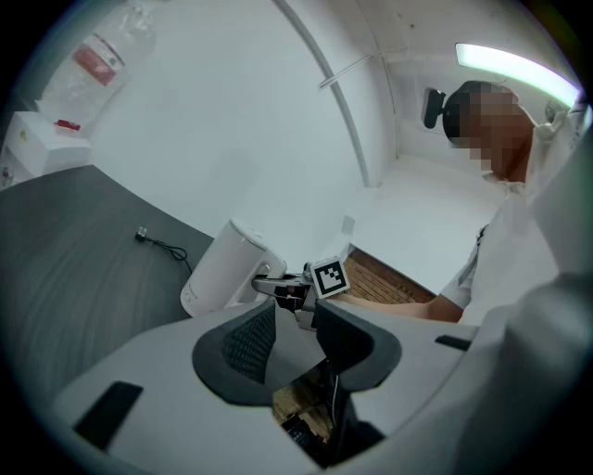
Please tell me the depth of the spot at pixel (421,196) as seen from the camera. Report lengths in metres. Roughly is fine. Digits only.
=> 1.3
Does the spot at pixel (352,256) sit beyond the 1 metre mark from the camera?
=> Yes
Say the depth of the spot at pixel (385,248). Report lengths in metres. Roughly is fine. Digits only.
=> 1.4
Depth ordering question: the spot at pixel (196,234) in front of the spot at pixel (345,157) relative to the camera?
=> Yes
What's the distance to the spot at pixel (283,175) from the camera position (metres)? Roughly is fine. Digits only.
=> 0.9
how far away is the spot at pixel (385,131) from the camera in this shot
Report lengths in metres. Roughly is fine. Digits only.
=> 1.3
How far is the spot at pixel (196,234) to the spot at pixel (385,248) (metres)? Roughly is fine. Digits only.
=> 1.7
